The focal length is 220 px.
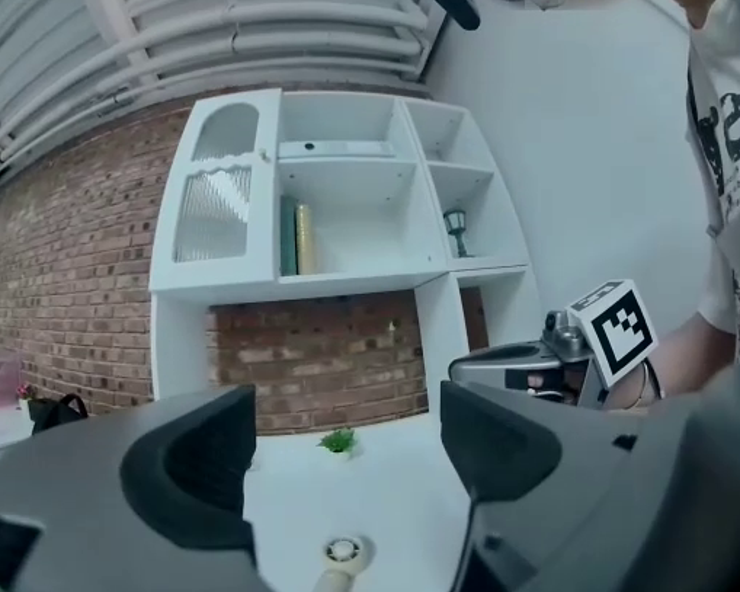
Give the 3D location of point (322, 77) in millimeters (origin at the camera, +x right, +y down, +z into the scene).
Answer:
(-279, -1370, 991)

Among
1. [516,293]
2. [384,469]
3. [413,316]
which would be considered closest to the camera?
[384,469]

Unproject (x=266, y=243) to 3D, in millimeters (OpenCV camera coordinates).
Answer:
(-221, -111, 432)

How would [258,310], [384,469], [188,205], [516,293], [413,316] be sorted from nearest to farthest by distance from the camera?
[188,205] < [384,469] < [516,293] < [258,310] < [413,316]

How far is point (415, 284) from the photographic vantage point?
67.0 centimetres

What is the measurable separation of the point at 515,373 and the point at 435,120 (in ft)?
3.087

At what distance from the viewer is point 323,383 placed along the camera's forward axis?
74.2 centimetres

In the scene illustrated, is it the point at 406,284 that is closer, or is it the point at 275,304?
the point at 406,284

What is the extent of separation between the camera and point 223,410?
6.1 centimetres

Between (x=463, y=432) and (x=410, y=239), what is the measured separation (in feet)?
2.231

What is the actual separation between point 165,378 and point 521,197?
1346 millimetres

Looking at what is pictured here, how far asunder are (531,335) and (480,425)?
71.5 centimetres

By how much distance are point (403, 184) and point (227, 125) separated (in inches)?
23.13

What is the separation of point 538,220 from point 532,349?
31.68 inches

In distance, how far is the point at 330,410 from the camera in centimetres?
73.3

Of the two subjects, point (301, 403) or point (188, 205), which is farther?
point (301, 403)

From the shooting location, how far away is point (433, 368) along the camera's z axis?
2.175ft

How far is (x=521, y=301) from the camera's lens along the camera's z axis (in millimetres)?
631

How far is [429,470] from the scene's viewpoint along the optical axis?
516 millimetres

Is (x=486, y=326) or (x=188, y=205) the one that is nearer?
(x=188, y=205)

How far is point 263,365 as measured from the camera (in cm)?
70.4

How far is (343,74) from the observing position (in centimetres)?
100.5

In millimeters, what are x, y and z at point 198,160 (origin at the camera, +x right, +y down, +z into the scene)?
(-457, -359, 426)
